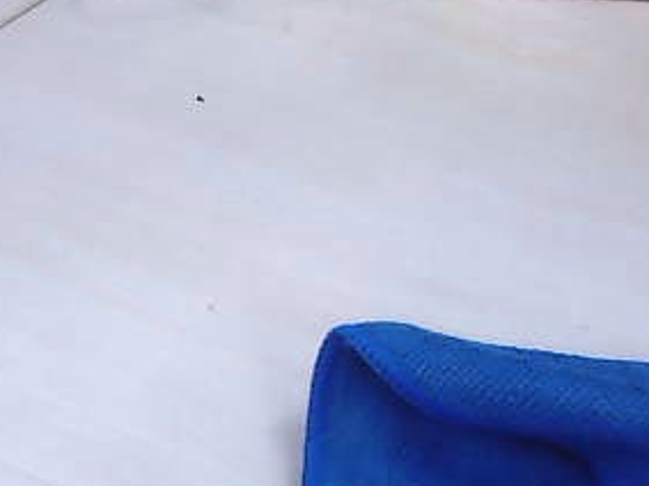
Point (180,131) is at a depth of 39.8 centimetres.
Point (95,441) is at a depth of 28.0 centimetres.
From the lens, point (512,436) is about 26.8 centimetres away.
